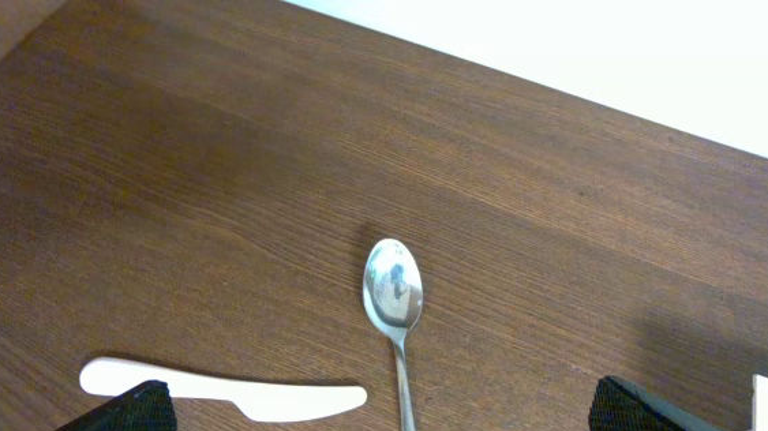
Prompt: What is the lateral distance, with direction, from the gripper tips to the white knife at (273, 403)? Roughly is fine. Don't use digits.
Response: Seven centimetres left

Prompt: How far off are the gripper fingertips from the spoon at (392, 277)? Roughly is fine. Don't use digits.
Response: Twenty centimetres

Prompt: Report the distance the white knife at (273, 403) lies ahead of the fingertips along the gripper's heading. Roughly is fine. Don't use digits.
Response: Thirteen centimetres

